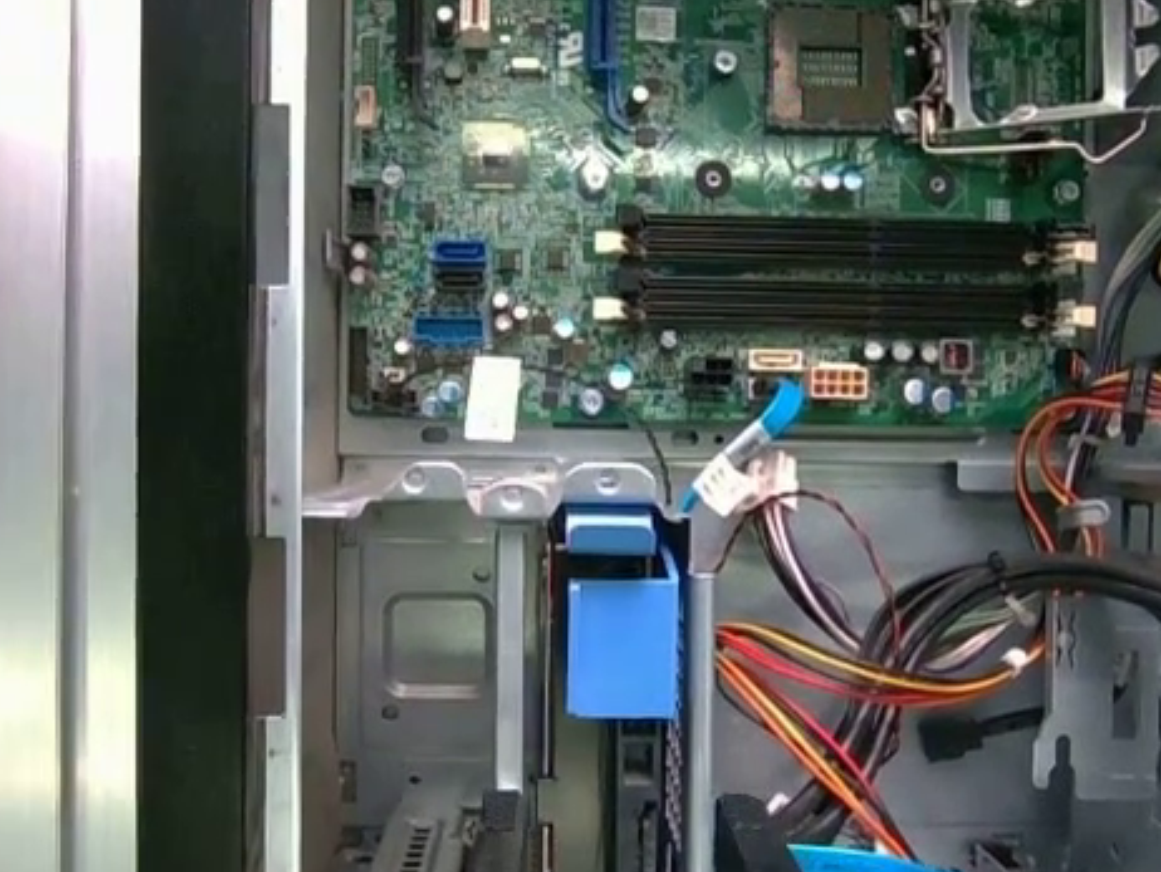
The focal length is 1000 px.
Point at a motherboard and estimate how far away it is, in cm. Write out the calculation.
Position in the image: (649, 174)
Edge pixels: (348, 131), (1024, 131)
Span in pixels = 1024 - 348 = 676 px
Real span: about 22.0 cm
Depth = focal length * real span / span in pixels = 1000 * 22.0 / 676 = 32.5 cm
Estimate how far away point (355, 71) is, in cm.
32.2
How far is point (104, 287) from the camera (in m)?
0.340
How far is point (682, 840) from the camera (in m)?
0.199
